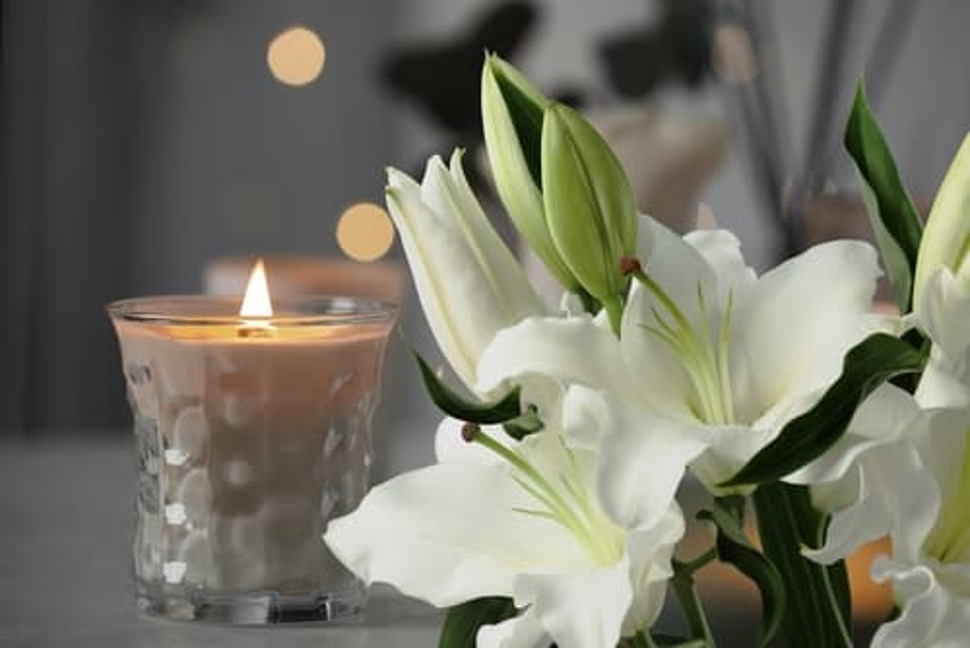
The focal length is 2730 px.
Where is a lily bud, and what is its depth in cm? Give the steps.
Location: (518, 156)
Edges: (493, 55), (565, 288)
Size in the image = √((565 - 493)² + (288 - 55)²) = 244 px
Real size ≈ 6.8 cm
Depth = focal length · real size / size in the image = 2730 · 6.8 / 244 = 76.1 cm
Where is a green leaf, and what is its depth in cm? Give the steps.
Location: (885, 198)
Edges: (860, 82), (908, 309)
Size in the image = √((908 - 860)² + (309 - 82)²) = 232 px
Real size ≈ 6.8 cm
Depth = focal length · real size / size in the image = 2730 · 6.8 / 232 = 80.0 cm
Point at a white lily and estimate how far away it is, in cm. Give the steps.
Location: (709, 342)
Edges: (480, 385), (868, 315)
Size in the image = √((868 - 480)² + (385 - 315)²) = 394 px
Real size ≈ 10.9 cm
Depth = focal length · real size / size in the image = 2730 · 10.9 / 394 = 75.5 cm
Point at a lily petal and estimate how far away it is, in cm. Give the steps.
Location: (449, 534)
Edges: (326, 532), (573, 540)
Size in the image = √((573 - 326)² + (540 - 532)²) = 247 px
Real size ≈ 7.1 cm
Depth = focal length · real size / size in the image = 2730 · 7.1 / 247 = 78.5 cm
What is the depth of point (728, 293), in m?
0.77
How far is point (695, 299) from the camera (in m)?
0.76
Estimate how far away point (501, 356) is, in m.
0.74
